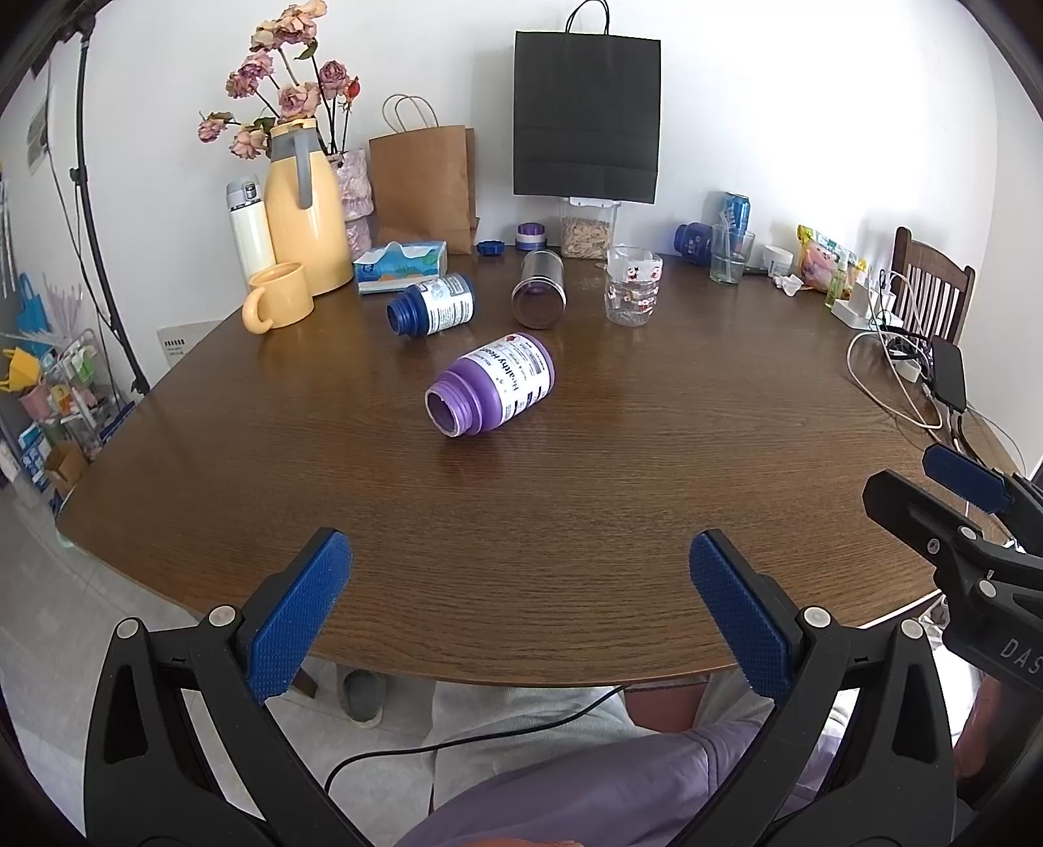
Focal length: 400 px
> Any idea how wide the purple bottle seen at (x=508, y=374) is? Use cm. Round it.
Roughly 6 centimetres
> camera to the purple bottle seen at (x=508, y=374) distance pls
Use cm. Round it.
Roughly 30 centimetres
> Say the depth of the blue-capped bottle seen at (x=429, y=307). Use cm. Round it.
Roughly 43 centimetres
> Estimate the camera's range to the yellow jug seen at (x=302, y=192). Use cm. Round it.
Roughly 46 centimetres
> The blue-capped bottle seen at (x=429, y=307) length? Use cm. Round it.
Roughly 10 centimetres
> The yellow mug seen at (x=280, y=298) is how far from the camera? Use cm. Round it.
Roughly 48 centimetres
